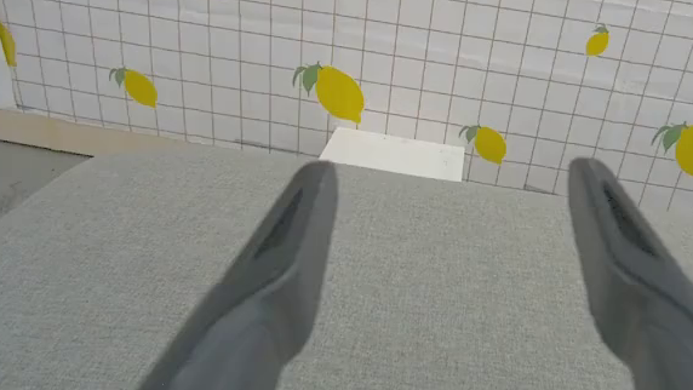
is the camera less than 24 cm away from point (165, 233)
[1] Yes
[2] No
2
